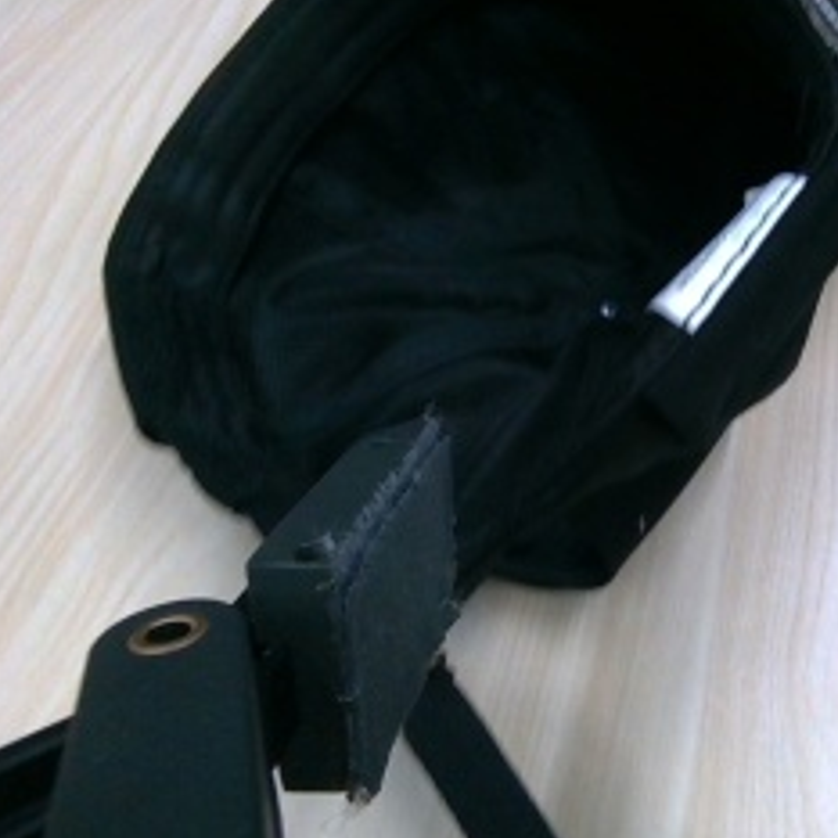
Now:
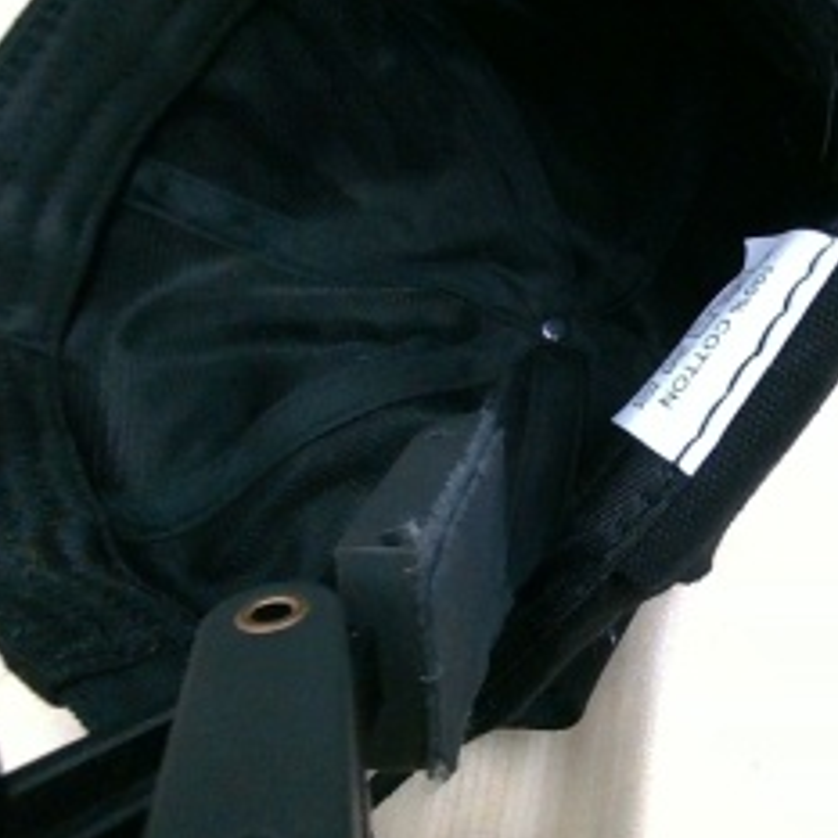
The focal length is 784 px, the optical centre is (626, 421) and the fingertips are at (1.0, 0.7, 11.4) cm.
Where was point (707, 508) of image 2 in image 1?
[710, 361]
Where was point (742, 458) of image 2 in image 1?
[732, 324]
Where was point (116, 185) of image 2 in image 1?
[280, 179]
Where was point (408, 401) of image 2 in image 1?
[490, 354]
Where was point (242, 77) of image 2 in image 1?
[381, 101]
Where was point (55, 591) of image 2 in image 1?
[230, 451]
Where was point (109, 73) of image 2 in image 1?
[287, 93]
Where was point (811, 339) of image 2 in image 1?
[782, 241]
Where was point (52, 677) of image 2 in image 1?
[232, 496]
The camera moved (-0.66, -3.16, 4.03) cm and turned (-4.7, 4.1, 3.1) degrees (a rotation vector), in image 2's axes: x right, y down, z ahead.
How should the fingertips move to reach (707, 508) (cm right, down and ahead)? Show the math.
Match in image 1: (710, 361)
Lens distortion: small
Without the rotation = (710, 361) rotated by (4.7, -4.1, -3.1) degrees = (649, 293)
Disparity in y = 293 - 508 = -215 px
Pixels from centre = 293 - 421 = -128 px
Depth = (focal length × move down - pixels from centre × move ahead) / disparity = (784 × (-3.16) - (-128) × 4.03) / (-215) = (-2477.44 - (-515.84)) / (-215) = -1961.6 / (-215) = 9.1 cm
Right of the camera = (x - centre x) × depth / focal length = (707 - 626) × 9.1 / 784 = 0.9 cm
Down from the camera = (y - centre y) × depth / focal length = (508 - 421) × 9.1 / 784 = 1.0 cm
Offset = (right, down, depth) - fingertips = (0.9, 1.0, 9.1) - (1.0, 0.7, 11.4) = (-0.1, 0.3, -2.3) cm
If I closed now, would that point be between the fingertips? yes
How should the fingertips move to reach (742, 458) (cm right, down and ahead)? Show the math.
Match in image 1: (732, 324)
Lens distortion: small
Without the rotation = (732, 324) rotated by (4.7, -4.1, -3.1) degrees = (669, 255)
Disparity in y = 255 - 458 = -203 px
Pixels from centre = 255 - 421 = -166 px
Depth = (focal length × move down - pixels from centre × move ahead) / disparity = (784 × (-3.16) - (-166) × 4.03) / (-203) = (-2477.44 - (-668.98)) / (-203) = -1808.46 / (-203) = 8.9 cm
Right of the camera = (x - centre x) × depth / focal length = (742 - 626) × 8.9 / 784 = 1.3 cm
Down from the camera = (y - centre y) × depth / focal length = (458 - 421) × 8.9 / 784 = 0.4 cm
Offset = (right, down, depth) - fingertips = (1.3, 0.4, 8.9) - (1.0, 0.7, 11.4) = (0.3, -0.3, -2.5) cm
If I closed now, would that point be between the fingertips? maybe
